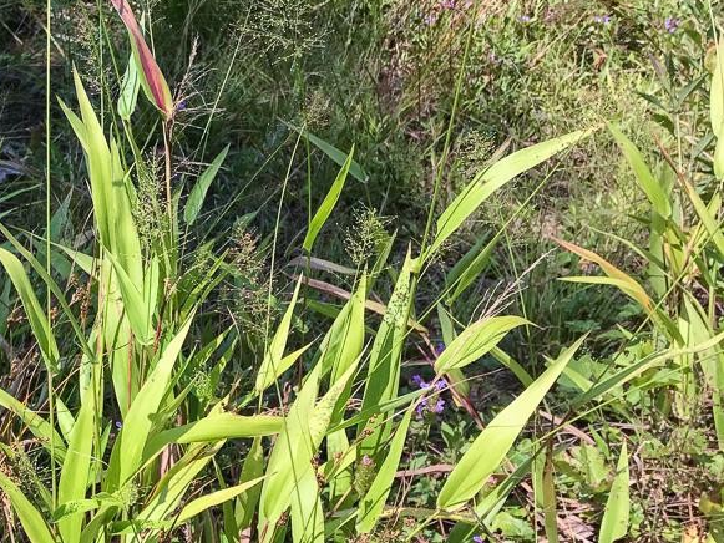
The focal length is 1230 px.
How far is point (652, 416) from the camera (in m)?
1.32
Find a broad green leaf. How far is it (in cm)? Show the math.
Pixel: (388, 354)
Opposite edges: (368, 453), (410, 247)
Span in the image = sqrt((410 - 368)^2 + (453 - 247)^2) = 210 px
Actual span ≈ 18.1 cm
Depth = focal length * actual span / span in the image = 1230 * 18.1 / 210 = 106.0 cm
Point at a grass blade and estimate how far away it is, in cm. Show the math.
Pixel: (497, 439)
Opposite edges: (442, 508), (585, 335)
Span in the image = sqrt((585 - 442)^2 + (508 - 335)^2) = 224 px
Actual span ≈ 17.3 cm
Depth = focal length * actual span / span in the image = 1230 * 17.3 / 224 = 95.0 cm
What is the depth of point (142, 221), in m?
0.98
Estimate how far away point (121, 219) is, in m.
1.00
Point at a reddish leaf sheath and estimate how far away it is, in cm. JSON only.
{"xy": [138, 40], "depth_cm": 96.9}
